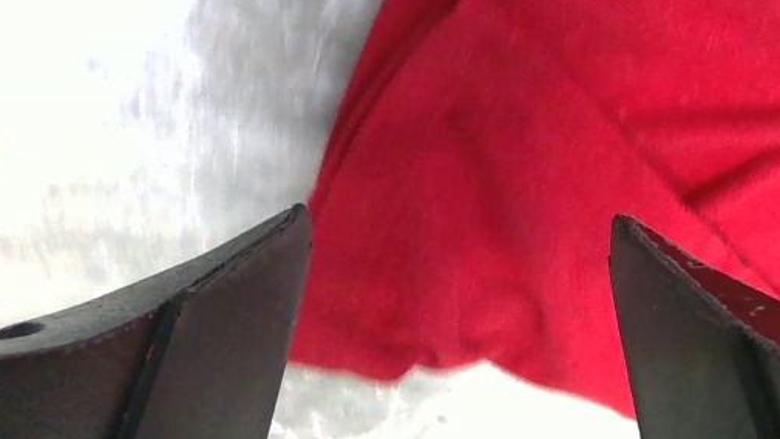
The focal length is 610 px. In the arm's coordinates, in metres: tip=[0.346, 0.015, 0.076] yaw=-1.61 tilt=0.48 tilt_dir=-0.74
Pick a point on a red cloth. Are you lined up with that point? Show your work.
Red cloth: pixel (681, 6)
Spot straight below the gripper: (406, 115)
Error right in the picture ~ 0.099 m
Error up in the picture ~ 0.030 m
Picture right, in the arm's axes = (cos(yaw), sin(yaw)) = (cos(-1.61), sin(-1.61)) = (-0.039, -0.999)
Picture up, in the arm's axes = (-sin(yaw), cos(yaw)) = (0.999, -0.039)
Move = error right * picture right + error up * picture up = 0.099 * (-0.039, -0.999) + 0.030 * (0.999, -0.039) = (0.026, -0.100) m
Target = tip + move = (0.346, 0.015) + (0.026, -0.100) = (0.372, -0.085) m
Distance to move = sqrt(0.026**2 + (-0.100)**2) = 0.103 m
Lined up (within 0.02 m)? 0.103 >= 0.02, so no
